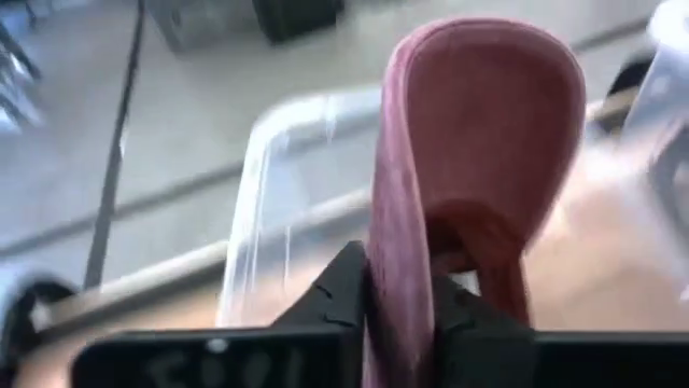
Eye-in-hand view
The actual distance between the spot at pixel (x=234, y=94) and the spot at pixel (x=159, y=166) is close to 64.2 cm.
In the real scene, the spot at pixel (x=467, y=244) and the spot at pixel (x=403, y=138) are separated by 8.9 cm, point to point.
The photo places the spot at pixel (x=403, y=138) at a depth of 7.5 cm.
